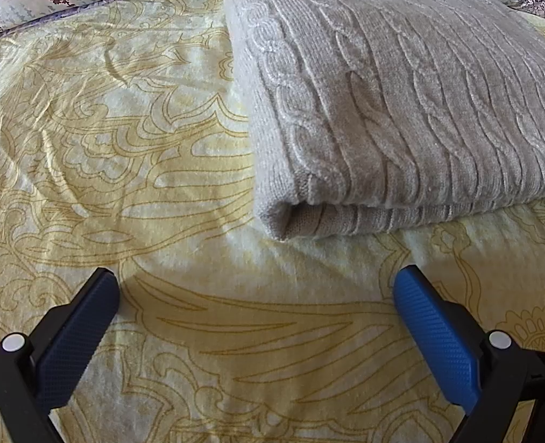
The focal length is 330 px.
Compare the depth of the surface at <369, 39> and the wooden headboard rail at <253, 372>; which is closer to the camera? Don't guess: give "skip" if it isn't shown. skip
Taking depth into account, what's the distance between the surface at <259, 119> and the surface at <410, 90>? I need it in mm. 59 mm.
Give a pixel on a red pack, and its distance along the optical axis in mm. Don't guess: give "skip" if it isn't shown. skip
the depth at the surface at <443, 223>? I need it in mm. 130 mm.
